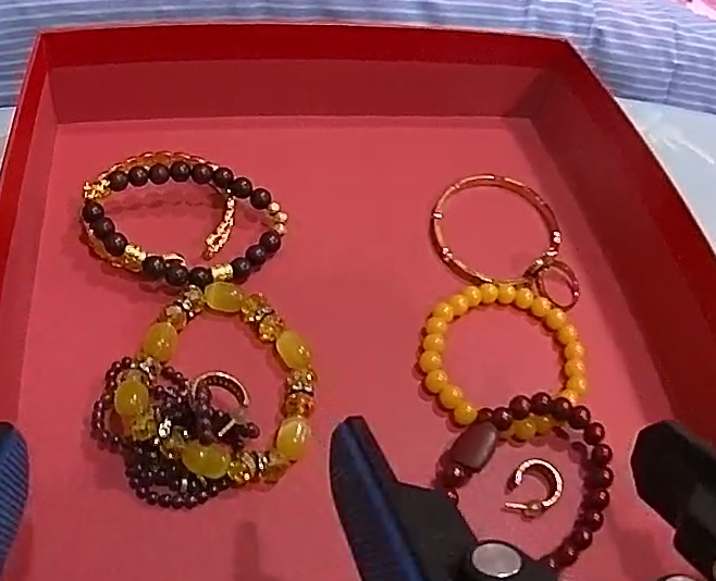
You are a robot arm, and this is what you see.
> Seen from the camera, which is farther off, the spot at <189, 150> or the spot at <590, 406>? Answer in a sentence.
I think the spot at <189, 150>.
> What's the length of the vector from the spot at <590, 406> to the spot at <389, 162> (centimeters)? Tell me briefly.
Somewhere around 13.2 centimeters.
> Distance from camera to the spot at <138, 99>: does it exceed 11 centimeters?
yes
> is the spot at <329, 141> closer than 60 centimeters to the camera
yes
